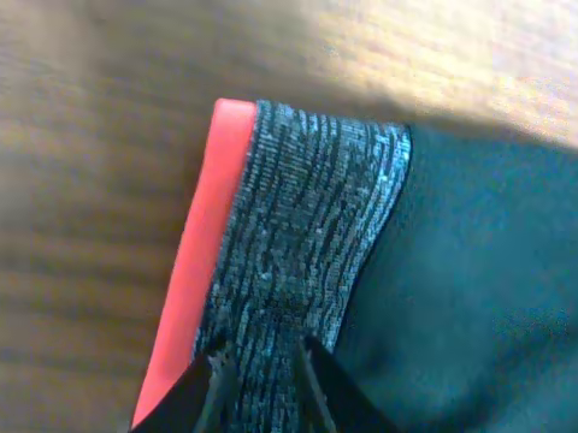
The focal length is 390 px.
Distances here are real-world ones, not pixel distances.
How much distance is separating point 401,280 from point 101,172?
8.6 cm

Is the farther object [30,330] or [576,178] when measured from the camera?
[576,178]

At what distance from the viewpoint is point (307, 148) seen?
99mm

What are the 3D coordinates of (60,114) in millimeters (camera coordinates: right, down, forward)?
(-53, -23, 86)

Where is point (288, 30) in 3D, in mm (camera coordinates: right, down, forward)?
(0, -51, 108)

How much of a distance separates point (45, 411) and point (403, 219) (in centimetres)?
10.2

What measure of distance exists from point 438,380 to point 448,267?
0.035 m

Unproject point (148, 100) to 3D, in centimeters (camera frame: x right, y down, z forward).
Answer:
(-3.4, -2.8, 9.4)

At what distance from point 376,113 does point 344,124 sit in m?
0.019

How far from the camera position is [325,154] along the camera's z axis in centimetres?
10.1

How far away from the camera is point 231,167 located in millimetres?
95

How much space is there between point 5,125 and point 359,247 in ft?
0.298

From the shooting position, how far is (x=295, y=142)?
9.8cm

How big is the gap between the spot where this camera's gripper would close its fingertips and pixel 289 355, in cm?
1.0

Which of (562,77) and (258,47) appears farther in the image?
(562,77)

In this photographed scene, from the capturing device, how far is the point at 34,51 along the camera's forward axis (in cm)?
8.5

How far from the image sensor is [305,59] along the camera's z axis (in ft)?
0.359

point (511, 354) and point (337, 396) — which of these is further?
point (511, 354)

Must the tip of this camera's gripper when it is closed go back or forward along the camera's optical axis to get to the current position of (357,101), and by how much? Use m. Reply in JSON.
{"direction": "forward", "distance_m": 0.020}

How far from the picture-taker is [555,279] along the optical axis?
0.140m

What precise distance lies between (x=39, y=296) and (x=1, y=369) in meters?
0.017

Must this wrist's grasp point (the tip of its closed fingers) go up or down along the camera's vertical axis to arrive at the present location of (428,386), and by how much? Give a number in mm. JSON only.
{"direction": "down", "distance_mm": 18}

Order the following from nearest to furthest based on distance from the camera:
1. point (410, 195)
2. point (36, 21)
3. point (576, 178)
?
point (36, 21)
point (410, 195)
point (576, 178)

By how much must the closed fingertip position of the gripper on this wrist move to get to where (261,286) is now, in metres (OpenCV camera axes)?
(0.000, -0.016, 0.004)

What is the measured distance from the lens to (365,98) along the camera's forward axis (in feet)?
0.381

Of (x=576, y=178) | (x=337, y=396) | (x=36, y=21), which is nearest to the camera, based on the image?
(x=337, y=396)

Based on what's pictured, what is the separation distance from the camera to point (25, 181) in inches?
3.29
